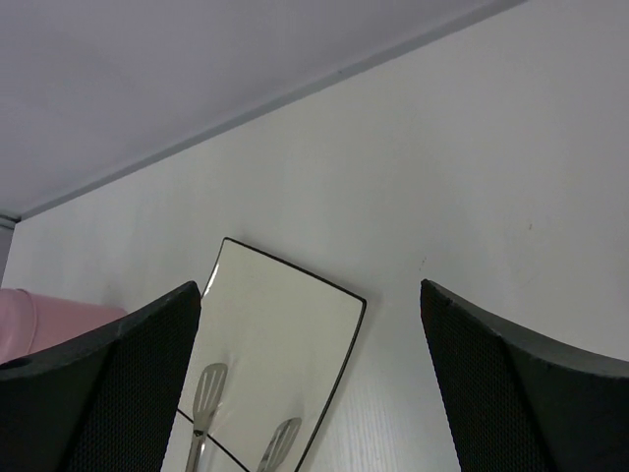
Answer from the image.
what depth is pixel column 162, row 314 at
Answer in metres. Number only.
0.115

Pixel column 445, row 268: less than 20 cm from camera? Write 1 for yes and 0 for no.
0

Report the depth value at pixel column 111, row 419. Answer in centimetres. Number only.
8.7

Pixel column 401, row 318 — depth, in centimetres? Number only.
39.2

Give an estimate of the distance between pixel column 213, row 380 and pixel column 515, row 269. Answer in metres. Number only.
0.354

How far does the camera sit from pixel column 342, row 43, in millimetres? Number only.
511

